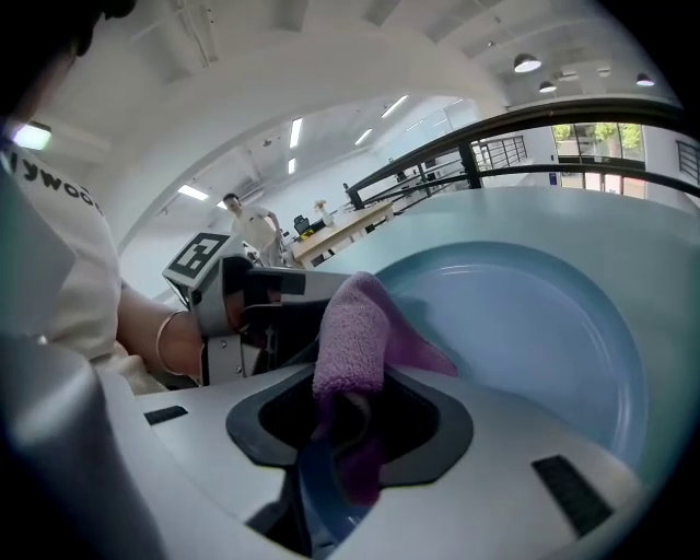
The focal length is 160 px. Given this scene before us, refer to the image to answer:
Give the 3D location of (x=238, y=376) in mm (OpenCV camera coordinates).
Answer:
(-82, 70, 97)

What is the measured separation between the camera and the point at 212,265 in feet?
0.367

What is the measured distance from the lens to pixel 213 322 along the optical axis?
0.102 m

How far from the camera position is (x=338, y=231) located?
111.9cm

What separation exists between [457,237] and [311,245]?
38.59 inches

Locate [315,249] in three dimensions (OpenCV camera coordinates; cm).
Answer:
(-23.5, -20.6, 106.2)

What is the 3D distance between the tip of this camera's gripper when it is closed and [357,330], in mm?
31

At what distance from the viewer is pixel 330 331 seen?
93 millimetres

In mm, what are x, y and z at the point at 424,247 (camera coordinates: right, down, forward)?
(161, -73, 339)

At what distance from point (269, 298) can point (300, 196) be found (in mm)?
5936

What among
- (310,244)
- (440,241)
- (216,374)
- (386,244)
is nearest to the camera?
(216,374)

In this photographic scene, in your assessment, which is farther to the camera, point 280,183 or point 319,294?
point 280,183

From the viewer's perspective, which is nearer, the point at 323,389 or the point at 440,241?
the point at 323,389

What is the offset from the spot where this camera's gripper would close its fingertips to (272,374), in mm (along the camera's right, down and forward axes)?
(-34, -3, -31)

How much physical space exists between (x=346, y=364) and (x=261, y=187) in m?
6.261

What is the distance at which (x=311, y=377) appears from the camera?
7.9 centimetres

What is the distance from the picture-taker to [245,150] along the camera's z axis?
2817 millimetres

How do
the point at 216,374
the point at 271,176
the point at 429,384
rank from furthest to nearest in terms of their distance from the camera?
the point at 271,176 → the point at 216,374 → the point at 429,384

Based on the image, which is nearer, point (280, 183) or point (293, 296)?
point (293, 296)

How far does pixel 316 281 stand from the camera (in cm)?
13.5

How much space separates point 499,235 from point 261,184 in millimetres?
6250

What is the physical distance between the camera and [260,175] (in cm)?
423.6

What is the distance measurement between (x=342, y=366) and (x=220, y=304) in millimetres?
101

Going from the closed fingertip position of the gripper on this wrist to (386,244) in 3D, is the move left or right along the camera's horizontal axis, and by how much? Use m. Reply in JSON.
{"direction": "right", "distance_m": 0.107}

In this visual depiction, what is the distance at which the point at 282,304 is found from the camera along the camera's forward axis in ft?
0.401

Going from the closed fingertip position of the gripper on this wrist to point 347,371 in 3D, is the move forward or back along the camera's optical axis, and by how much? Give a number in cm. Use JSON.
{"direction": "back", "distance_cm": 3.3}
